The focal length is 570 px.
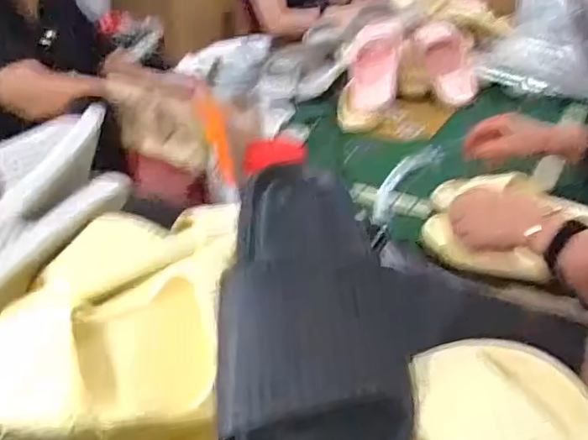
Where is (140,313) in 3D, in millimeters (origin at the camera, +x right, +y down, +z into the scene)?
(-105, 64, 388)

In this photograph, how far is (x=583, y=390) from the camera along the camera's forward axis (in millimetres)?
368

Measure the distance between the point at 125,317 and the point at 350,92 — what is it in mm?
974

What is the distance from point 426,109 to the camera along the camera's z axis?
52.24 inches

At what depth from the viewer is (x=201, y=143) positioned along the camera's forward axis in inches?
29.55

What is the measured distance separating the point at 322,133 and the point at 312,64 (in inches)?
11.31

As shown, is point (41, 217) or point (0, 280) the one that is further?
point (41, 217)

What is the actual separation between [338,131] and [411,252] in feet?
1.485

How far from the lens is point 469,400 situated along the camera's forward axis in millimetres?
347

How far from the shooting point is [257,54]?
6.048ft

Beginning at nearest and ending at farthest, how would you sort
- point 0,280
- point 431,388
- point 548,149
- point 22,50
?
point 431,388, point 0,280, point 548,149, point 22,50

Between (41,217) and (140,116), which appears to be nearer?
(41,217)

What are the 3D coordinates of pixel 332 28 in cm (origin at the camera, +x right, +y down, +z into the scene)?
(9.7, -48.5, 143.4)

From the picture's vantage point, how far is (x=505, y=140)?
92.9 cm

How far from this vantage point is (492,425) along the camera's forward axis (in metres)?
0.339

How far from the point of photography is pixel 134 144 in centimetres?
84.5

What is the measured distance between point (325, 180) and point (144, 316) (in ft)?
0.556

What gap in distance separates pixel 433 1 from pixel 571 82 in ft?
1.518

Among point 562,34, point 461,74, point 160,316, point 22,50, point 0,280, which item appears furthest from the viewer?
point 562,34

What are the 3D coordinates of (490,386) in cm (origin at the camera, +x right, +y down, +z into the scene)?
(12.2, 10.4, 35.4)

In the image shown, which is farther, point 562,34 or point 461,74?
point 562,34

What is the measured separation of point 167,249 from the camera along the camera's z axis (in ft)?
1.525

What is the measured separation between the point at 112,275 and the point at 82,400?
107mm
